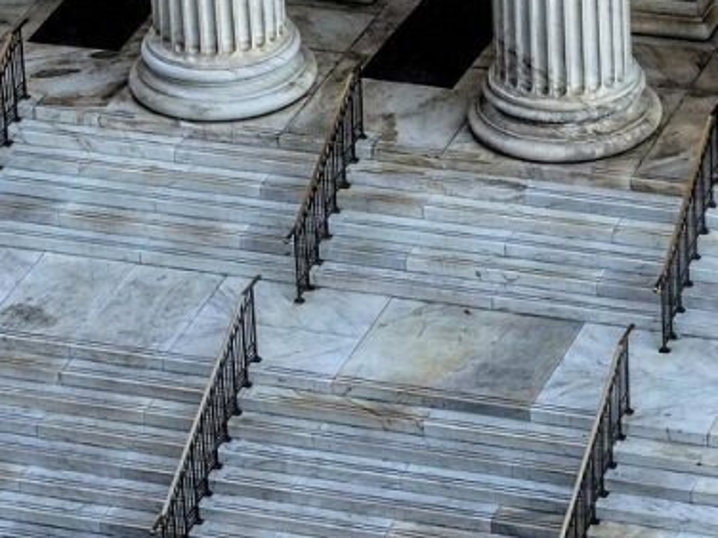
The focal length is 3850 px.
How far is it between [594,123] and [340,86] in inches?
121

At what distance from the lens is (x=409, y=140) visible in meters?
37.8

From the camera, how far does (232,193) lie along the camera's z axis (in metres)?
37.6

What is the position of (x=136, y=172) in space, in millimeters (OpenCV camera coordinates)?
(-2194, -952, 38094)

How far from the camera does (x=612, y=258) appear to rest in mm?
36139

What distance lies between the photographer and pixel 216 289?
3686 centimetres

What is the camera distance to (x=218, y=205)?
123 ft

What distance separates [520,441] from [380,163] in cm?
431

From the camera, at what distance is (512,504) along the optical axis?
111 ft

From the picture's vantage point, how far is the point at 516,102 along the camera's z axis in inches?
1458

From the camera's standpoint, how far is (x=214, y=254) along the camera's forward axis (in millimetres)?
37203

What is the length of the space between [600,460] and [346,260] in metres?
4.13

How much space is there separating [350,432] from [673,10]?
7105 mm

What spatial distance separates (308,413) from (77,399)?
2239 mm

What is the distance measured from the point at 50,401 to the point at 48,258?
2355mm

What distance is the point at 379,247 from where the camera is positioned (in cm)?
3679

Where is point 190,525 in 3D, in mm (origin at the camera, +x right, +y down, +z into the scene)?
(-1510, 2297, 34530)

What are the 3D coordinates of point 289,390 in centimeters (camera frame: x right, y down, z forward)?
(-64, 111, 3525)
